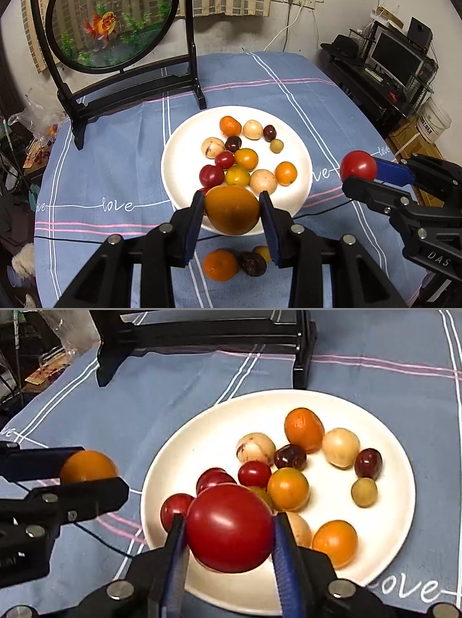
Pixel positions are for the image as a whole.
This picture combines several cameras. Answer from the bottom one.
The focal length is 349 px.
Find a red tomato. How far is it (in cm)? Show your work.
Location: (230, 527)
Edge pixels: (229, 484), (229, 573)
Span in pixels = 573 - 484 = 89 px
Real span: about 2.9 cm
Depth = focal length * real span / span in pixels = 349 * 2.9 / 89 = 11.4 cm
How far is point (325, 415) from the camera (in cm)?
37.4
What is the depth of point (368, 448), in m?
0.315
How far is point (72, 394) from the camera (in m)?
0.557
